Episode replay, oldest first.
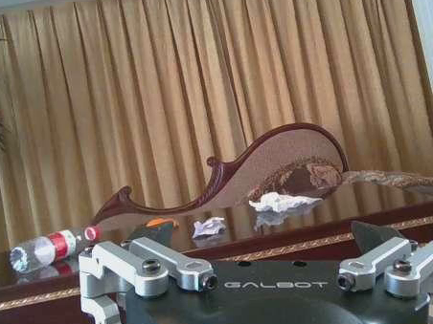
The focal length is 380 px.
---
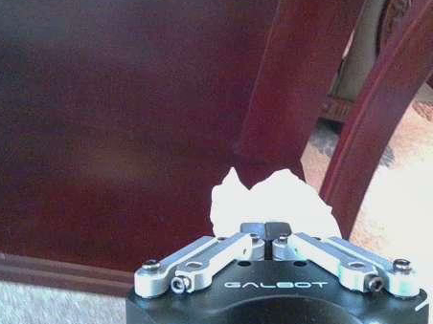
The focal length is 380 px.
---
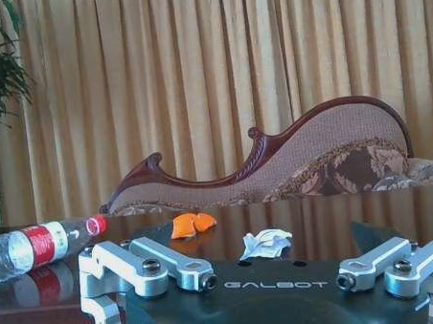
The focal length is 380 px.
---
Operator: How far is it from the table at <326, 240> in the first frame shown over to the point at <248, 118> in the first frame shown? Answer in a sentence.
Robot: Between the table at <326, 240> in the first frame shown and the point at <248, 118> in the first frame shown, the distance is 2.22 m.
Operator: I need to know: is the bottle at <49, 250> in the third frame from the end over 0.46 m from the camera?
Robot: Yes
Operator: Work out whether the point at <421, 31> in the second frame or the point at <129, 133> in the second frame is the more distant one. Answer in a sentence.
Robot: Checking the point at <421, 31> in the second frame against the point at <129, 133> in the second frame, the farther from the camera turns out to be the point at <129, 133> in the second frame.
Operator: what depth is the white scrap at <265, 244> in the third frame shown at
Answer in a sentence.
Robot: Looking through the camera, the white scrap at <265, 244> in the third frame shown is about 0.51 m away.
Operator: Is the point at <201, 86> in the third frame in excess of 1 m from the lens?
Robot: Yes
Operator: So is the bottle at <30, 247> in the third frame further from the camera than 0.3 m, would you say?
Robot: Yes
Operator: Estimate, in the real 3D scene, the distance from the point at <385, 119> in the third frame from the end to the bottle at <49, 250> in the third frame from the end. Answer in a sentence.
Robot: The distance of the point at <385, 119> in the third frame from the end from the bottle at <49, 250> in the third frame from the end is about 2.58 m.
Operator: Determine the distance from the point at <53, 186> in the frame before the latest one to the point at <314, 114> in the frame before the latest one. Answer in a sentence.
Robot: Measured in 3D, the distance from the point at <53, 186> in the frame before the latest one to the point at <314, 114> in the frame before the latest one is 0.62 m.
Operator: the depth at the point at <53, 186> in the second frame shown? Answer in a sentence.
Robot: The camera sees the point at <53, 186> in the second frame shown at a depth of 0.79 m.
